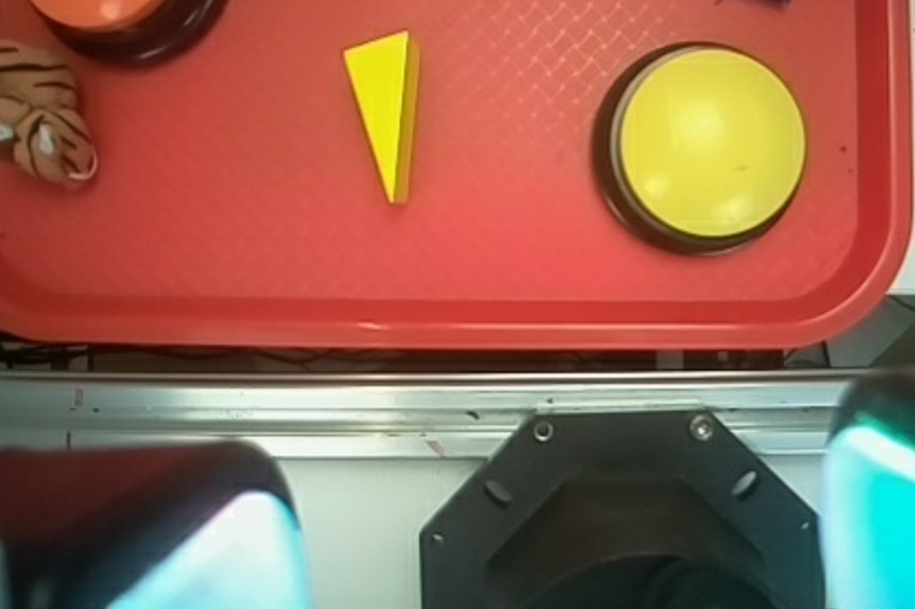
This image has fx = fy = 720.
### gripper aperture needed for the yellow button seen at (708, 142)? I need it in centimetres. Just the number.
7.1

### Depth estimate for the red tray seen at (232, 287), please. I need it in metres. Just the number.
0.288

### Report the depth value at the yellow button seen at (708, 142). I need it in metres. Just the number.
0.262

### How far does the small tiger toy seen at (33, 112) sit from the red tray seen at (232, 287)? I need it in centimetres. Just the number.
9.9

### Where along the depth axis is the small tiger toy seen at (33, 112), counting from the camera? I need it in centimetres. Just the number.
26.1

